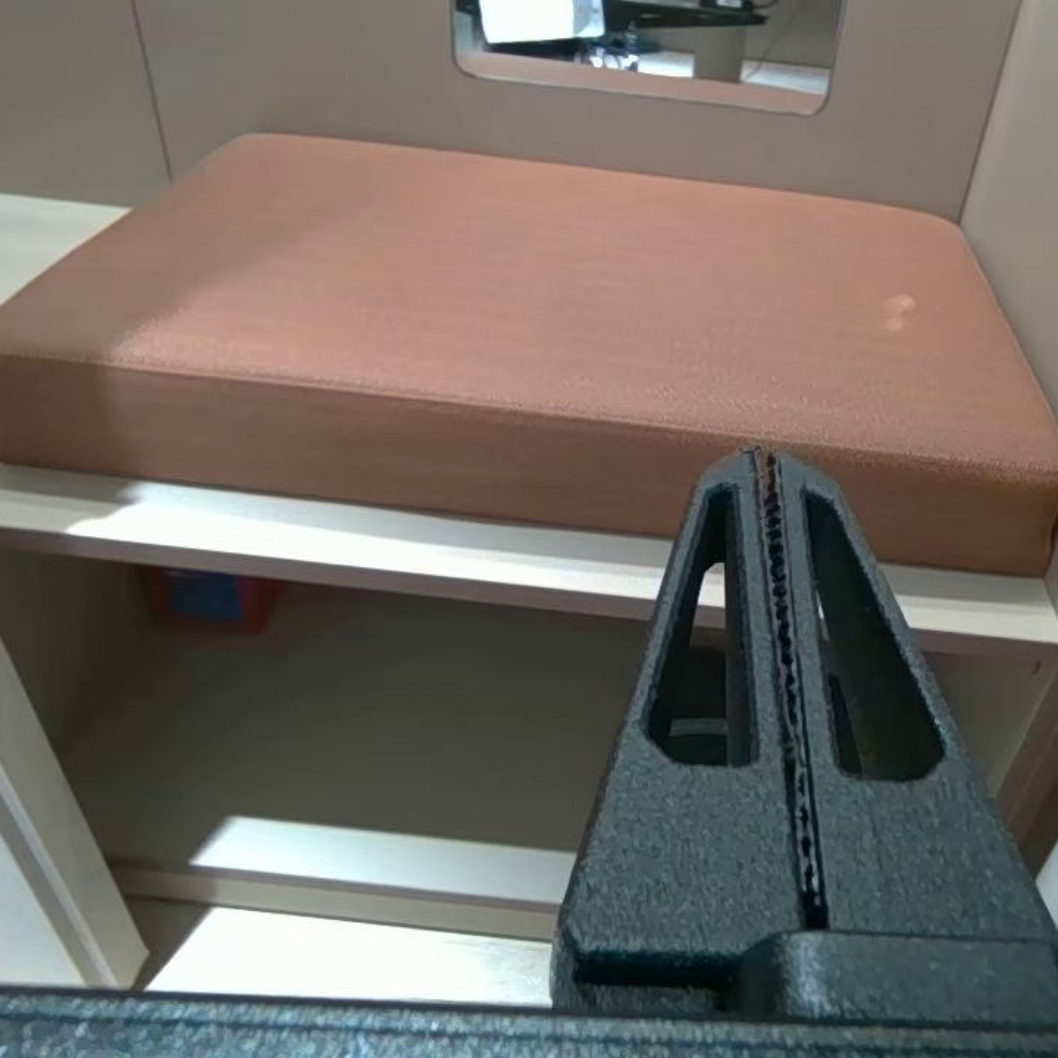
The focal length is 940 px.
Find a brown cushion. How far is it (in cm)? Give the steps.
Position in the image: (519, 296)
Edges: (27, 285), (1045, 400)
Apparent span = sqrt((1045 - 27)^2 + (400 - 285)^2) = 1024 px
True span: about 64.9 cm
Distance = focal length * true span / apparent span = 940 * 64.9 / 1024 = 59.6 cm
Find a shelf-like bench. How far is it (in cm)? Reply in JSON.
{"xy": [432, 553], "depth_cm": 56.6}
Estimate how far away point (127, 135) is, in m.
0.858
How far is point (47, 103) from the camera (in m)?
0.841
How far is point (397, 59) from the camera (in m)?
0.821
